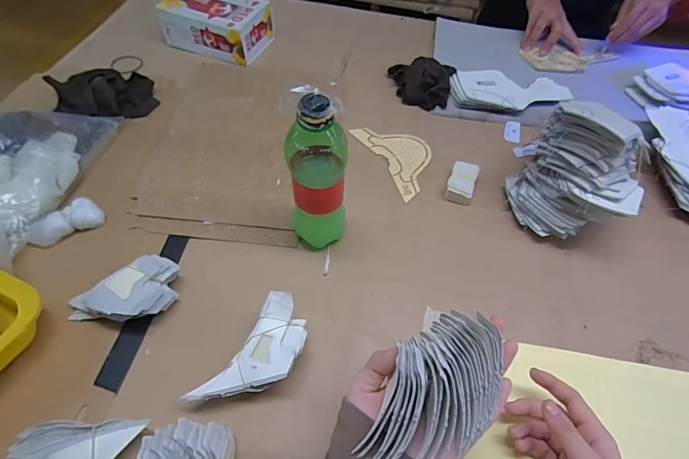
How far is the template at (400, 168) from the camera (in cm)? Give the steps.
Edge pixels: (350, 129), (408, 202)
Real span ≈ 13.8 cm
Span in the image = sqrt((408 - 350)^2 + (202 - 129)^2) = 93 px
Focal length ≈ 410 px
Distance = focal length * real span / span in the image = 410 * 13.8 / 93 = 60.8 cm
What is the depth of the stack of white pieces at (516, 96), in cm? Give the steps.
Edge pixels: (450, 88), (573, 96)
Real span ≈ 21.0 cm
Span in the image = sqrt((573 - 450)^2 + (96 - 88)^2) = 123 px
Distance = focal length * real span / span in the image = 410 * 21.0 / 123 = 70.0 cm
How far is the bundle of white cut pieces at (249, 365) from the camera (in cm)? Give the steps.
Edge pixels: (289, 292), (196, 401)
Real span ≈ 13.6 cm
Span in the image = sqrt((289 - 196)^2 + (401 - 292)^2) = 143 px
Distance = focal length * real span / span in the image = 410 * 13.6 / 143 = 39.0 cm
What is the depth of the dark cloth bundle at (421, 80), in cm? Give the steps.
Edge pixels: (387, 72), (456, 72)
Real span ≈ 11.5 cm
Span in the image = 456 - 387 = 69 px
Distance = focal length * real span / span in the image = 410 * 11.5 / 69 = 68.3 cm
